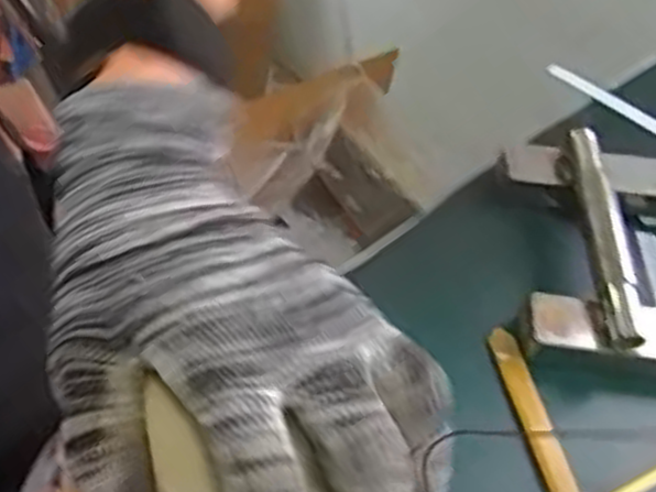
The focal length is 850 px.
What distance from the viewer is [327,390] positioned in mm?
216

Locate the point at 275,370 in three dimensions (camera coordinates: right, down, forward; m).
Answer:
(-0.014, 0.031, 0.216)

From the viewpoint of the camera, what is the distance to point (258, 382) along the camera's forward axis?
21.2cm

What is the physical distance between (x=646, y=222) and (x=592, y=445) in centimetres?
20.1

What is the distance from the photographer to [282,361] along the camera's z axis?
219 millimetres

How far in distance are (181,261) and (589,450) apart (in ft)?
1.288

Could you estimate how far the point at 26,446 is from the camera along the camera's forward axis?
45.0 centimetres

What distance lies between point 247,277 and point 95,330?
45 millimetres

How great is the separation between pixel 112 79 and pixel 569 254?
45.1cm

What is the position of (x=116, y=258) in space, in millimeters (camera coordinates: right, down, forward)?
(-59, 3, 232)

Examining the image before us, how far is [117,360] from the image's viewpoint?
228mm

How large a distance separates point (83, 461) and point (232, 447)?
4.5cm

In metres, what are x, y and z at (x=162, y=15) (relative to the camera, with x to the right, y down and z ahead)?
(-0.052, -0.072, 0.264)

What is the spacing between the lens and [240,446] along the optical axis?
203 millimetres

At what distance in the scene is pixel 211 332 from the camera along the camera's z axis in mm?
217

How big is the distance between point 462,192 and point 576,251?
0.331 ft

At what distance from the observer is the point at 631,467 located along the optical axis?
548mm

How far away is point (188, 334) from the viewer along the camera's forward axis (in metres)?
0.218
